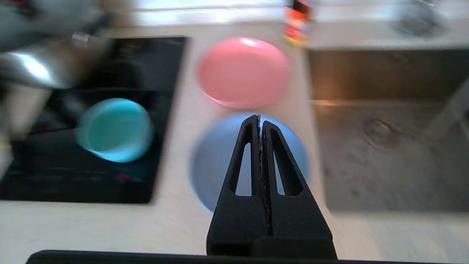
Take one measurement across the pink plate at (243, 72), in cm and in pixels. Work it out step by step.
Physical size: about 20.1 cm
Opposite edges: (198, 72), (290, 72)
Apparent size = 290 - 198 = 92 px
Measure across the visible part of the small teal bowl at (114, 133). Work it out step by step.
Physical size: about 12.0 cm
Opposite edges: (106, 159), (126, 99)
Apparent size = sqrt((126 - 106)^2 + (159 - 99)^2) = 63 px
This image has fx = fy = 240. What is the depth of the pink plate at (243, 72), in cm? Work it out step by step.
Distance = focal length * physical size / apparent size = 240 * 20.1 / 92 = 52.4 cm
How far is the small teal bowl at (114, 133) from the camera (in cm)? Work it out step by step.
Distance = focal length * physical size / apparent size = 240 * 12.0 / 63 = 45.7 cm
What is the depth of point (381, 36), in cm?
57.3
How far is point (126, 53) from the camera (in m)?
0.624
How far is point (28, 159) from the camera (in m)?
0.473
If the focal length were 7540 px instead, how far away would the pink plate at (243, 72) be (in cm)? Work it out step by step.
Distance = focal length * physical size / apparent size = 7540 * 20.1 / 92 = 1647.3 cm
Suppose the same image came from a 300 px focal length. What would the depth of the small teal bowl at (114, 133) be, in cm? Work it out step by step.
Distance = focal length * physical size / apparent size = 300 * 12.0 / 63 = 57.1 cm
